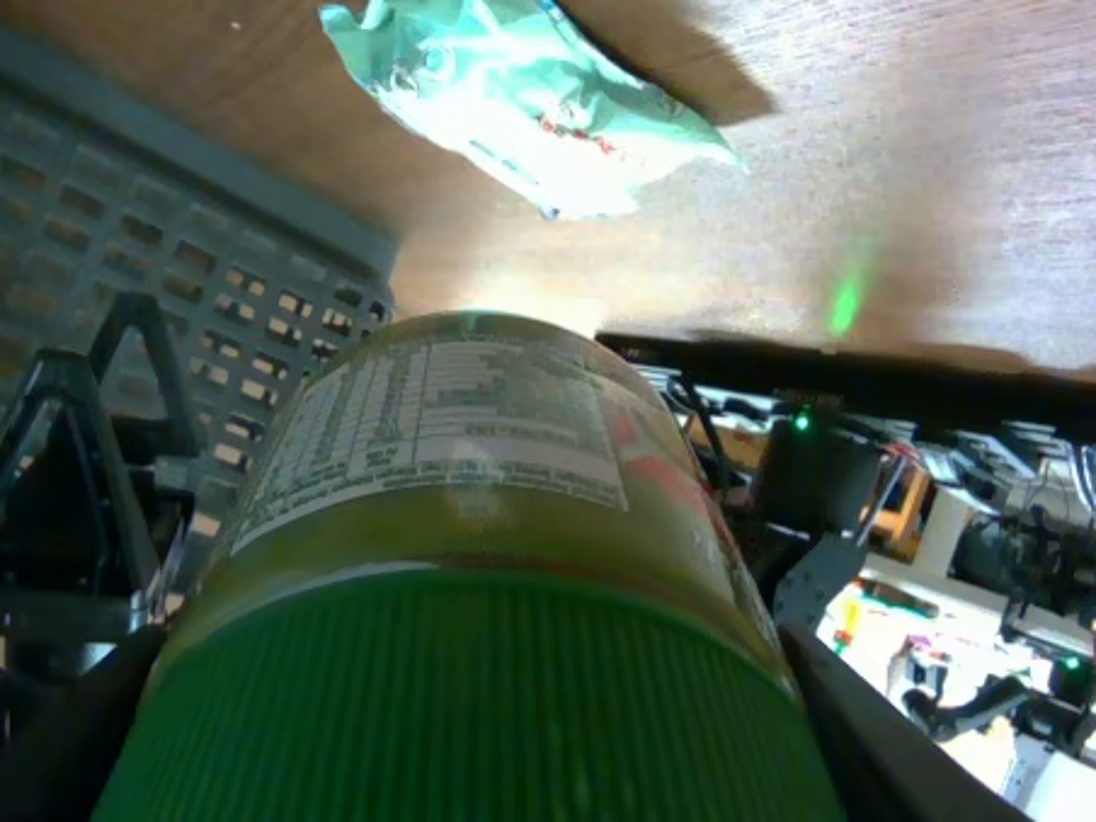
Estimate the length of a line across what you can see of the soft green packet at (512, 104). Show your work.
Actual span ≈ 5.2 cm
Edge pixels: (470, 158), (574, 27)
Apparent span = √((574 − 470)² + (158 − 27)²) = 167 px
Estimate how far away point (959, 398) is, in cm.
40.4
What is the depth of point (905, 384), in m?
0.424
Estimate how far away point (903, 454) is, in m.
0.445
